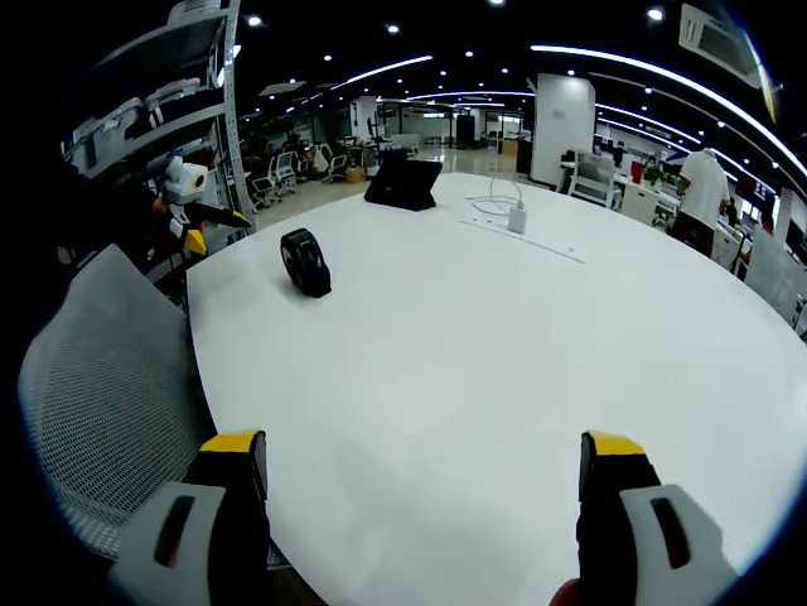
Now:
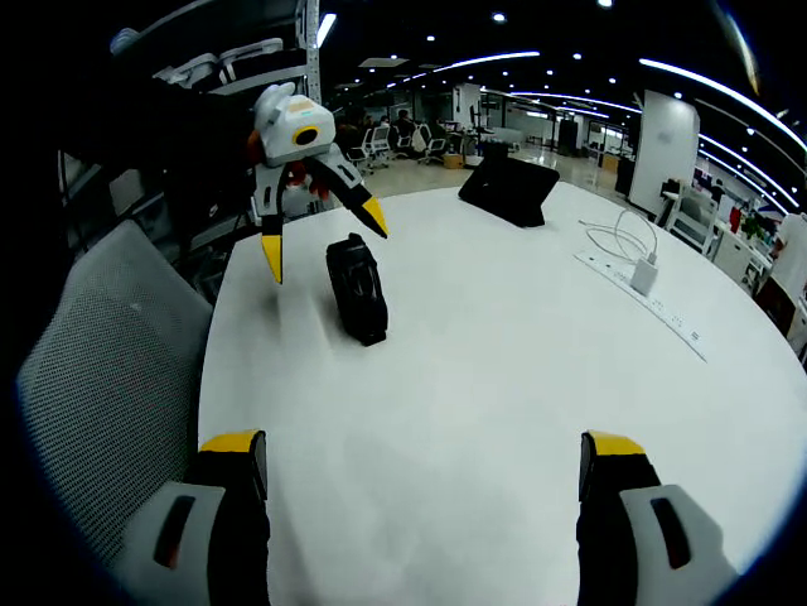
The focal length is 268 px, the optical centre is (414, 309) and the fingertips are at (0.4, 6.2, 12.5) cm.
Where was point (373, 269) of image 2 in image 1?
[316, 244]
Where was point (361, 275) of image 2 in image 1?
[309, 247]
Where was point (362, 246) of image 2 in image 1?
[305, 232]
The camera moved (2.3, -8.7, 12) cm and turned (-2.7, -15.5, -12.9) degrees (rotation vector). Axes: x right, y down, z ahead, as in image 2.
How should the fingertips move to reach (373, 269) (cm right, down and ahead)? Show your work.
Match in image 1: (316, 244)
Lens distortion: too large to triangulate
Estimated depth ~ 25.0 cm
Right of the camera = (x - centre x) * depth / focal length = (373 - 414) * 25.0 / 268 = -3.8 cm
Down from the camera = (y - centre y) * depth / focal length = (269 - 309) * 25.0 / 268 = -3.7 cm
Offset = (right, down, depth) - fingertips = (-3.8, -3.7, 25.0) - (0.4, 6.2, 12.5) = (-4.2, -9.9, 12.5) cm
Between the fingers? no
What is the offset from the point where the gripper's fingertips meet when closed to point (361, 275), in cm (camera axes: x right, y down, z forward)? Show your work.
Match in image 1: (309, 247)
Lens distortion: too large to triangulate
Estimated depth ~ 24.1 cm
Right of the camera = (x - centre x) * depth / focal length = (361 - 414) * 24.1 / 268 = -4.8 cm
Down from the camera = (y - centre y) * depth / focal length = (275 - 309) * 24.1 / 268 = -3.1 cm
Offset = (right, down, depth) - fingertips = (-4.8, -3.1, 24.1) - (0.4, 6.2, 12.5) = (-5.2, -9.3, 11.6) cm
Between the fingers? no
